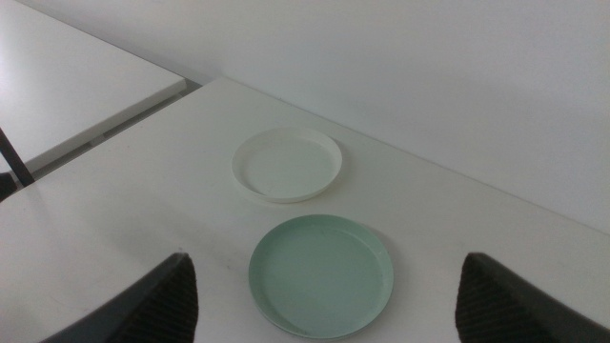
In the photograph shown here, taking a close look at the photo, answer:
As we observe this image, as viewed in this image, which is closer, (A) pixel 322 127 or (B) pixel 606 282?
(B) pixel 606 282

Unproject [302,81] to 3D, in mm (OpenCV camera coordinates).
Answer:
(7, -174, 812)

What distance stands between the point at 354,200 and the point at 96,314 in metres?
0.595

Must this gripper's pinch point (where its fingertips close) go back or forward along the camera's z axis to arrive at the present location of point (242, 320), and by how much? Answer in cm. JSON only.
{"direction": "forward", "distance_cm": 39.6}

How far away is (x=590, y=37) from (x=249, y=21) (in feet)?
1.810

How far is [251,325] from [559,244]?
43.2 cm

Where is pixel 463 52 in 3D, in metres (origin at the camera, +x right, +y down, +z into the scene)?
(0.224, -0.164, 0.588)

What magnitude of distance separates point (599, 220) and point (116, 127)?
2.749ft

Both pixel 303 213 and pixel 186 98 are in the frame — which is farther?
pixel 186 98

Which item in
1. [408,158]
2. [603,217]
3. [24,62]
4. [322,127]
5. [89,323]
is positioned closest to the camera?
[89,323]

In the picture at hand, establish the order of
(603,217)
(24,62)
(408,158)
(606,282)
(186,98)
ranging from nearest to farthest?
(606,282) < (603,217) < (408,158) < (186,98) < (24,62)

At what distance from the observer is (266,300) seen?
0.527 m

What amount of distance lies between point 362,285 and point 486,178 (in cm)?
28.4

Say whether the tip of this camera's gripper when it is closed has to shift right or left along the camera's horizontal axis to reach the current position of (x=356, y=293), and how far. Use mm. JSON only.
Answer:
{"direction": "right", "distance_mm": 65}

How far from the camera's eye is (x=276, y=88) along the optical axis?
868 mm

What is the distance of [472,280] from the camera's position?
110 mm

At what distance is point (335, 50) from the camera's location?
0.724 m

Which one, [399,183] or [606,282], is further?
[399,183]

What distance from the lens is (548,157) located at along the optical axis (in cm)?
59.5

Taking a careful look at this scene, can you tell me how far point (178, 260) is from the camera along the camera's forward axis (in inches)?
4.27

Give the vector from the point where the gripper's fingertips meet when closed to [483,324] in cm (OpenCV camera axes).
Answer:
(3.7, 0.4, -1.5)

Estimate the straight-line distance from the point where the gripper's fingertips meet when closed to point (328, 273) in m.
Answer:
0.453

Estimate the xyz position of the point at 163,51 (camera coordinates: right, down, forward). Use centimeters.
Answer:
(-33.1, -29.9, 105.9)

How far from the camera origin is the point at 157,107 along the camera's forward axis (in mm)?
917

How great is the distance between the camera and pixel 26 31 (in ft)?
3.719

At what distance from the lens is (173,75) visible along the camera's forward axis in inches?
37.62

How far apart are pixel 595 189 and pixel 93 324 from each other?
66.3cm
